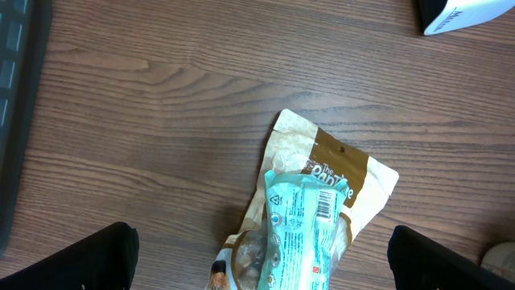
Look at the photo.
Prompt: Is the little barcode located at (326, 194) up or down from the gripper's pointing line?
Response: down

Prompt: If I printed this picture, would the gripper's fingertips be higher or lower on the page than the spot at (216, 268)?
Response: higher

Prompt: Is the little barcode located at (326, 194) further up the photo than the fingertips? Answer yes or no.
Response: yes

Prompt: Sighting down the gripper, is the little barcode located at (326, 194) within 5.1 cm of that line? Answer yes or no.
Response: no

